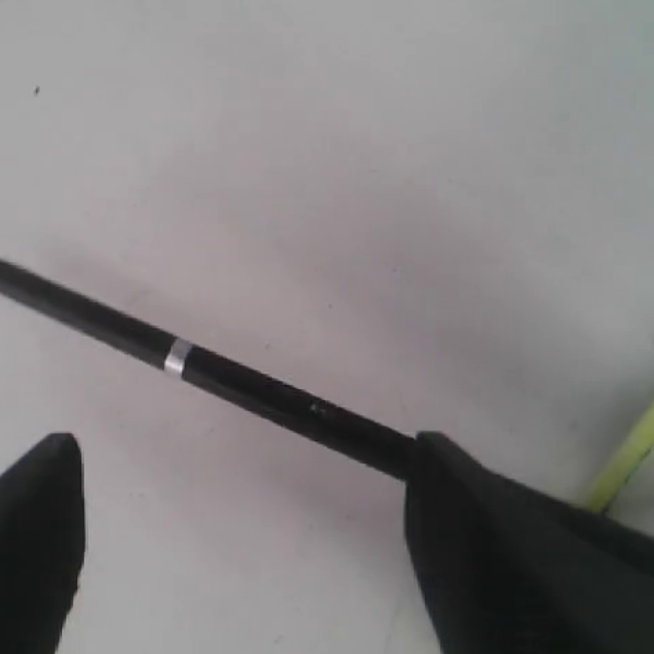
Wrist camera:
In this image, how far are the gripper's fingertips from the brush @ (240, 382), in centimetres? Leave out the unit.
5.2
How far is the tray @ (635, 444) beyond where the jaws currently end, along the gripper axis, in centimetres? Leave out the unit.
6.0
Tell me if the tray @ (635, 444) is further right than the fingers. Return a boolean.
True
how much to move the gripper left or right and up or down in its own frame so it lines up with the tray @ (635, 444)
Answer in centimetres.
10.6 to the right / 3.0 down
